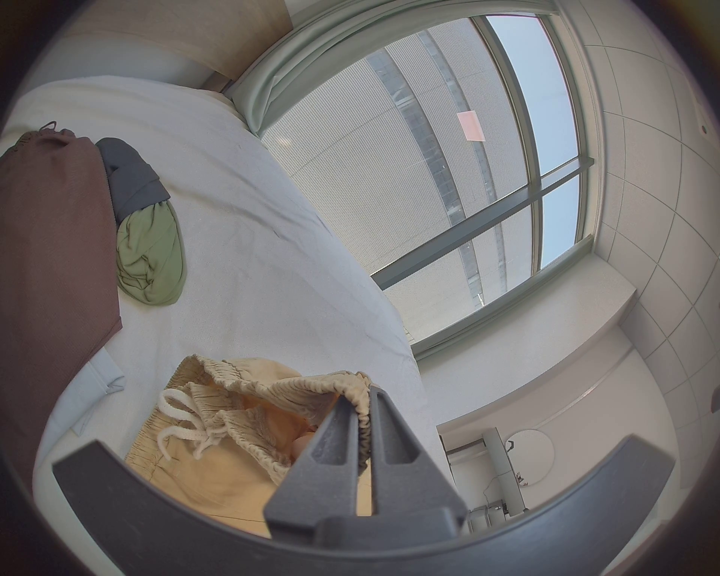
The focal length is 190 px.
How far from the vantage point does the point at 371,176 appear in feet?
3.666

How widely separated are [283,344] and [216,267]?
0.604 ft

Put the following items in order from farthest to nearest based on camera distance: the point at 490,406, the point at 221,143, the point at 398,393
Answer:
the point at 490,406 > the point at 398,393 > the point at 221,143

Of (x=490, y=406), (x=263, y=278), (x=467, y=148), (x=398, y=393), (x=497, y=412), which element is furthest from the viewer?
(x=497, y=412)

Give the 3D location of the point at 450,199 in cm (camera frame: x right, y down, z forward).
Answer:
(67.2, -65.1, 127.8)

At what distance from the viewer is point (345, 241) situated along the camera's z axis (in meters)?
1.381

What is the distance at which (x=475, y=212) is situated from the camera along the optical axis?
1364mm

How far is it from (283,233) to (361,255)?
957 mm

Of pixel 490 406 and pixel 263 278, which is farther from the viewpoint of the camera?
pixel 490 406

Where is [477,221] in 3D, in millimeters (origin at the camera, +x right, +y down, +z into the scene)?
(917, -522, 1331)

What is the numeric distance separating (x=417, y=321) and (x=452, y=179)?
1.329 metres

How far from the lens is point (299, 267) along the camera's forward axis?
1.802 feet

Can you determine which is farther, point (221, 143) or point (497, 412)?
point (497, 412)

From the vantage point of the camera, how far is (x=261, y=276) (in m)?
0.382

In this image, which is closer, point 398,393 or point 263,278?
point 263,278

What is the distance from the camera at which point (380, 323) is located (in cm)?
100.8

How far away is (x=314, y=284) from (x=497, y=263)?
1757mm

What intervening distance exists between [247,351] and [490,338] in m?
2.150

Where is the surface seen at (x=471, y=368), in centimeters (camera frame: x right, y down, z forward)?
(111.6, 79.9, 168.4)

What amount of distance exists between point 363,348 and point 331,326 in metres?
0.175

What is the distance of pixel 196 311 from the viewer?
21.9 centimetres

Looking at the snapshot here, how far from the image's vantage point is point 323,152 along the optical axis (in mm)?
973

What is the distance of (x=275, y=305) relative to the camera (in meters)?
0.381
